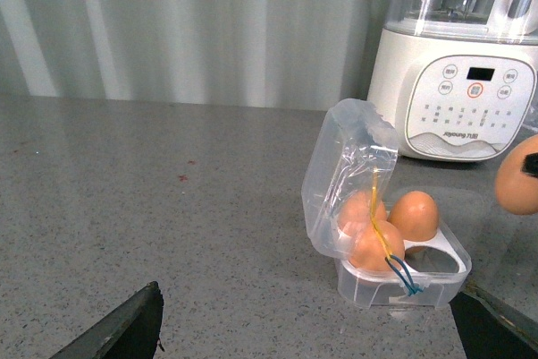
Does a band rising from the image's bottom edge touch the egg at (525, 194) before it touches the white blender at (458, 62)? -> Yes
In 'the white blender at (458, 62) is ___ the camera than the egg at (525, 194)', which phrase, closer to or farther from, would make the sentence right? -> Farther from
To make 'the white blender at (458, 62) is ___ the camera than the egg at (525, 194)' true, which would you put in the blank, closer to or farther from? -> Farther from
